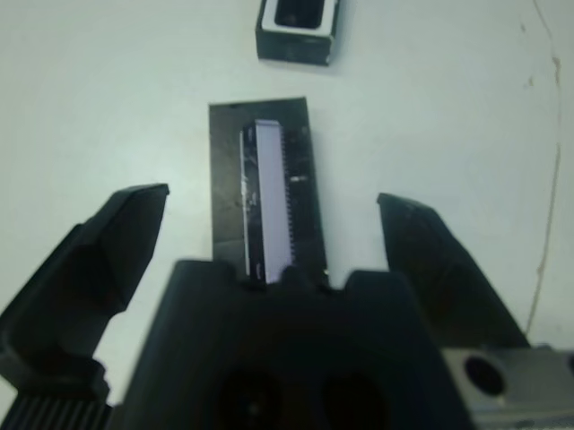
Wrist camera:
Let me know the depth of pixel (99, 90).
Roughly 7.3 inches
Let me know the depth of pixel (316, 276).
Roughly 4.9 inches
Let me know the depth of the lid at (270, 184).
Roughly 5.4 inches
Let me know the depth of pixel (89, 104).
Roughly 7.2 inches
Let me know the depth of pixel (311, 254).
Roughly 5.0 inches
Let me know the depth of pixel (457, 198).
Roughly 6.2 inches
